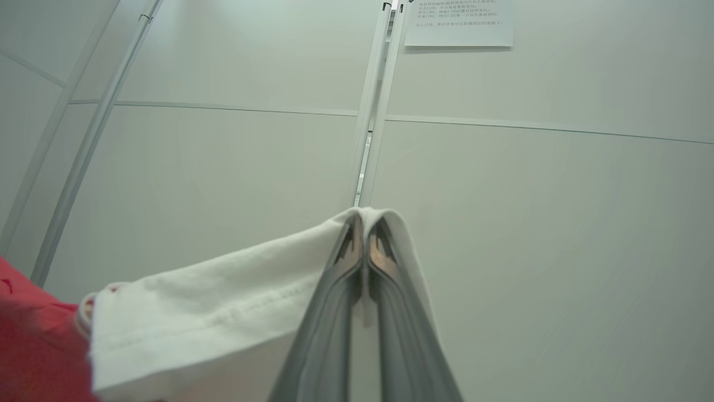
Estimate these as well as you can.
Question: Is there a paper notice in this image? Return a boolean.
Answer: true

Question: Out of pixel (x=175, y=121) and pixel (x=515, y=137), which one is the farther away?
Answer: Looks like pixel (x=175, y=121).

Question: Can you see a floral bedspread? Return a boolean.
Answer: false

